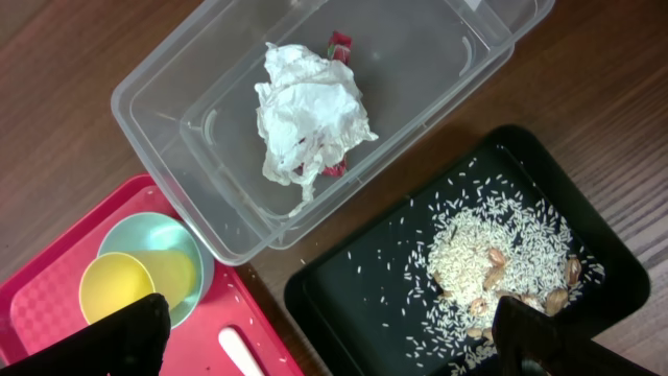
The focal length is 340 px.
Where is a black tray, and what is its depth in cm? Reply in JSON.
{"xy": [339, 312], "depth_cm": 34.9}
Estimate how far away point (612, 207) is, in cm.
31.5
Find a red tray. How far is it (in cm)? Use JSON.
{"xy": [40, 313], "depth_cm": 40.2}
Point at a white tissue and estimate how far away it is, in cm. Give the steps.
Pixel: (311, 111)
Endpoints: (261, 136), (360, 99)
Apparent size = √((360 - 261)² + (136 - 99)²) = 106 px
Real size ≈ 10.0 cm
Distance from the camera = focal length · real size / apparent size = 340 · 10.0 / 106 = 32.1 cm
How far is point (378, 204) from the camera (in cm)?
34.9
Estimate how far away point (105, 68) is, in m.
0.41
